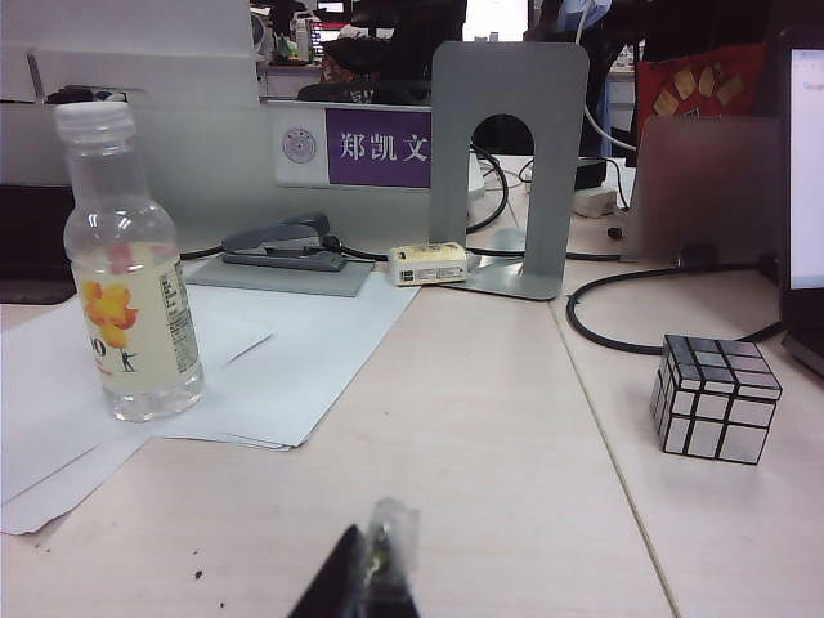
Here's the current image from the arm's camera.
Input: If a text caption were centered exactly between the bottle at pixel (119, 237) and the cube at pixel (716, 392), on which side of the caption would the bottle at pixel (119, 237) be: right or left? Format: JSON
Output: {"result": "left"}
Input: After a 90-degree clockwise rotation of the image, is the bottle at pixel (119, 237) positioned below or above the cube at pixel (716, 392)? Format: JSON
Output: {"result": "above"}
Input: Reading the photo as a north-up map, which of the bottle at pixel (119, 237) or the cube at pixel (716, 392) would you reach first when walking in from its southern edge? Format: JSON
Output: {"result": "the cube"}
